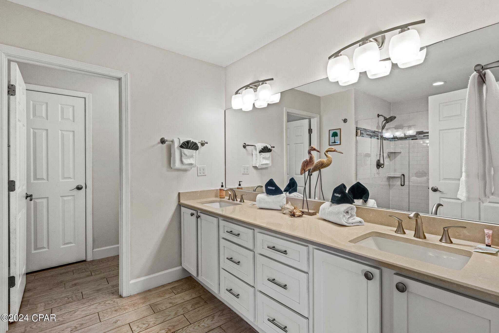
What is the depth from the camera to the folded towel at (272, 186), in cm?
212.8
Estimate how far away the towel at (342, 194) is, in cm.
163.2
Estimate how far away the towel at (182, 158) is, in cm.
252.8
